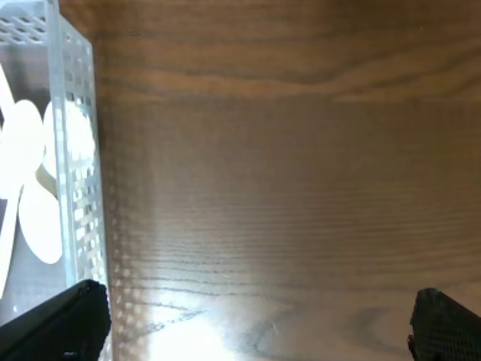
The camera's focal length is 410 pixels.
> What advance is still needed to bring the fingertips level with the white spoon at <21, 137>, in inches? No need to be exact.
9in.
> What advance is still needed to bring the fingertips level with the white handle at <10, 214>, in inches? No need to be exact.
8in.
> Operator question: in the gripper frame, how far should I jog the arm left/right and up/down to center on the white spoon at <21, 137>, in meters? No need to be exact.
Go 0.19m to the left and 0.04m down.
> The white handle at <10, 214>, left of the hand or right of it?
For the white handle at <10, 214>, it's left.
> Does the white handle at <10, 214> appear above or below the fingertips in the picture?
In the picture, the white handle at <10, 214> is above the fingertips.
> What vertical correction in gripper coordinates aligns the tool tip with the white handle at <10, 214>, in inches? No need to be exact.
Move 4in down.
